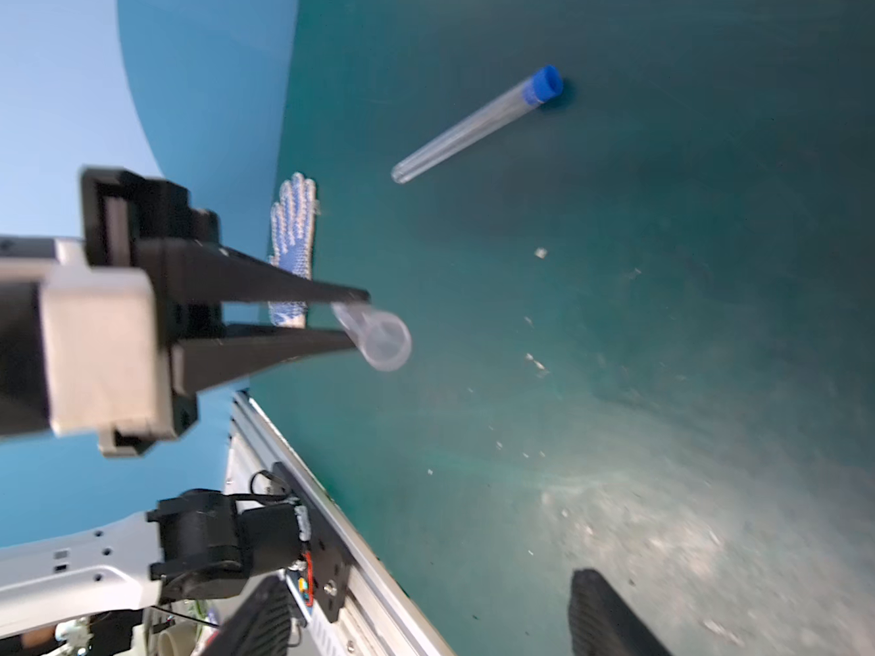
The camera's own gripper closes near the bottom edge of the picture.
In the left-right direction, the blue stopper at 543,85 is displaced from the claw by 6.8 cm to the right.
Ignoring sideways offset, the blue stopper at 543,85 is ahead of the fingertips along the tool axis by 22.6 cm.
